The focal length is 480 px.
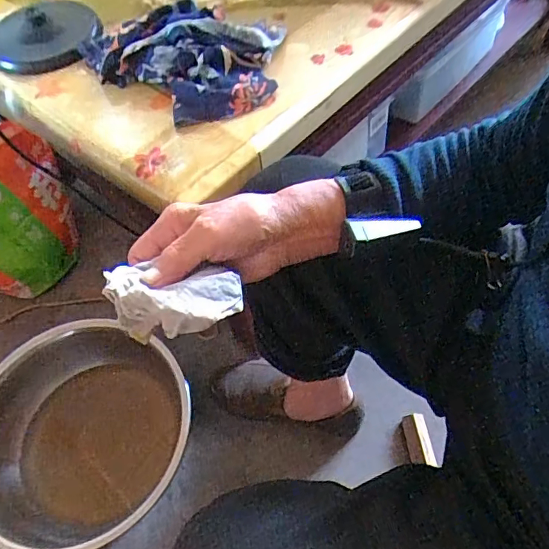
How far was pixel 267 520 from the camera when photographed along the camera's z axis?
1.401 feet

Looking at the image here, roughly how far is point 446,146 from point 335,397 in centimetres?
47.2

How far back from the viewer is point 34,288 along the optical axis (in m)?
1.044

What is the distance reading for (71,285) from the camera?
1.050 meters

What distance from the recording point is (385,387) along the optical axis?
84.3 centimetres

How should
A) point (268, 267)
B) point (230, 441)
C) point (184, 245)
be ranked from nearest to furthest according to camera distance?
point (184, 245) < point (268, 267) < point (230, 441)

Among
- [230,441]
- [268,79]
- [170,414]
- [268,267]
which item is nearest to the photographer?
[268,267]

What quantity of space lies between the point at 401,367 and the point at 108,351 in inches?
23.64

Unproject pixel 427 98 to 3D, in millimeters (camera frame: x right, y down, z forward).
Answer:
(323, -372, 1014)

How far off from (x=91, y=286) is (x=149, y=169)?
1.923 feet

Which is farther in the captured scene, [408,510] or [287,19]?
[287,19]

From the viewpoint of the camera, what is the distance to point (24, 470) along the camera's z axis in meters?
0.812

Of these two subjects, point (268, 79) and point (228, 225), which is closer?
point (228, 225)

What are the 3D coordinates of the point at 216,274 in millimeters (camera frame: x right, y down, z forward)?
(-46, 0, 384)

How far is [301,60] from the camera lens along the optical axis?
0.607 m

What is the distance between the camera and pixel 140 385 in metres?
0.964

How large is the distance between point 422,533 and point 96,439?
0.674 m

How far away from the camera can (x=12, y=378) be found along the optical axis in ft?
2.823

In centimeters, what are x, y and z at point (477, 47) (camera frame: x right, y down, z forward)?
(46.5, -52.0, 110.1)

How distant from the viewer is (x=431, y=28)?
0.699 m

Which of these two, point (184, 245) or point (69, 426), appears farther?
point (69, 426)

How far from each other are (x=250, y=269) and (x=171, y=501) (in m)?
0.585

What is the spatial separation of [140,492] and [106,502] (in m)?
0.059
